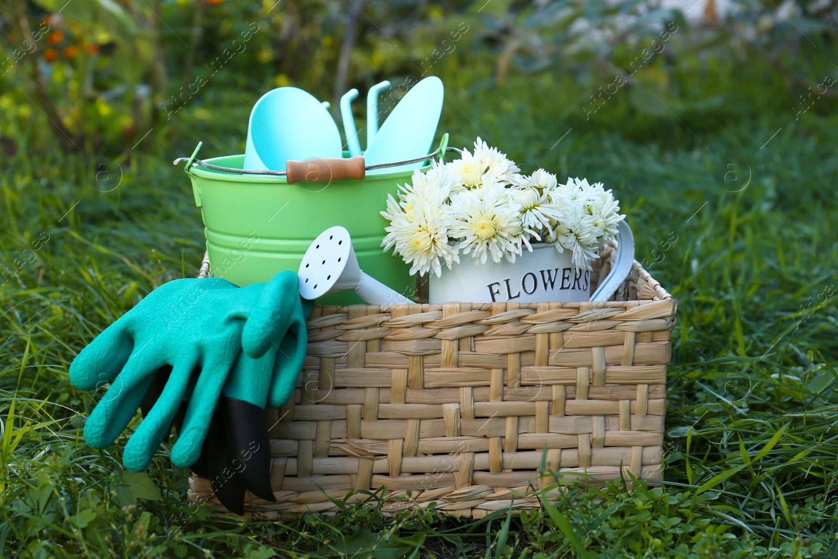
Along the camera's viewing axis, the green rubber glove seen at (195,359) is 723 millimetres out.
The blue garden tool seen at (408,127) is roughly 69 millimetres across.
Lengthwise, the wicker basket comes in at around 369 millimetres.
For the green rubber glove seen at (195,359), the width is 110 millimetres.
Measured across, the blue plastic scoop seen at (289,130) comes to 78 millimetres.
